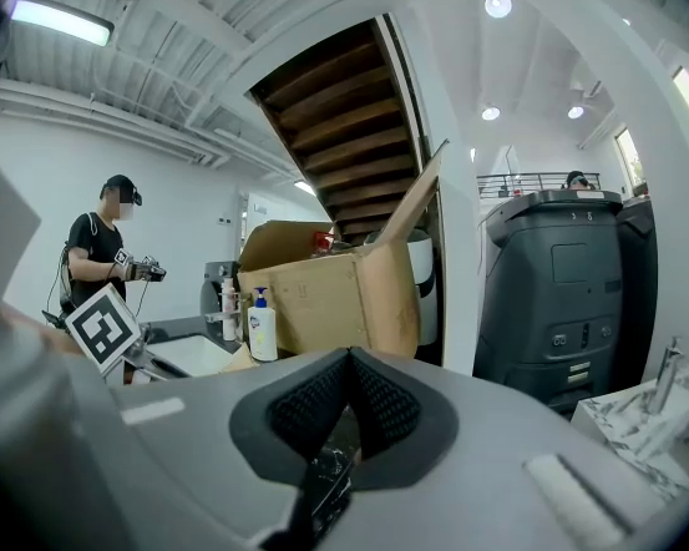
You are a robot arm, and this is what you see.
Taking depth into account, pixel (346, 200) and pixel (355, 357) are 2.28 metres apart.
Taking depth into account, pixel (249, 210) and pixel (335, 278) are 2.87 metres apart.
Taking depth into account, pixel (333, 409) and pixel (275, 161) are 2.93 metres apart.
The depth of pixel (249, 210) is 2.66 metres.
